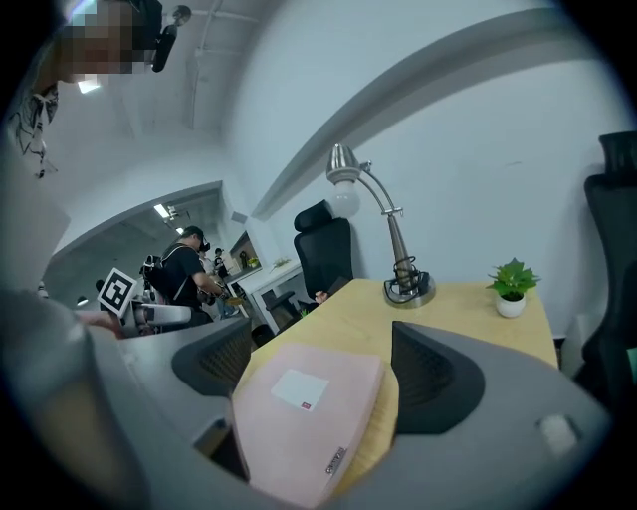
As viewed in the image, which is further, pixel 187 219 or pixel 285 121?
pixel 187 219

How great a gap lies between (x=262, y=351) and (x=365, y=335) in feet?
0.948

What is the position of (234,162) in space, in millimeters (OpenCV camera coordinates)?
(-1101, -1160, 1662)

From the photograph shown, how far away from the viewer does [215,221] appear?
506.1 centimetres

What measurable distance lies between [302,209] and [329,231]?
42.1 cm

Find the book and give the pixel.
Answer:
(300, 419)

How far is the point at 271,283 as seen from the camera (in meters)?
1.130

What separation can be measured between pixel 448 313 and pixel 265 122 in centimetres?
151.4

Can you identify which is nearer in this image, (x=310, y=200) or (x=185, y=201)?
(x=310, y=200)

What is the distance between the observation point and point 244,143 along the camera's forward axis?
4.258 feet

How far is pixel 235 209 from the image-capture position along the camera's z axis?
5.873 feet

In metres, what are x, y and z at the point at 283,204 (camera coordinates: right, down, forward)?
(-0.357, -0.472, 1.469)

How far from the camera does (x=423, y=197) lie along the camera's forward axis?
59.0cm

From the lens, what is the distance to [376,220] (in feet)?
2.685

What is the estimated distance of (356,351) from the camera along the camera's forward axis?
0.278 m

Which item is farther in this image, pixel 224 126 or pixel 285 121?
pixel 224 126

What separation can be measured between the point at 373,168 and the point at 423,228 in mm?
395

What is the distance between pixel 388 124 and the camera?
0.547 meters
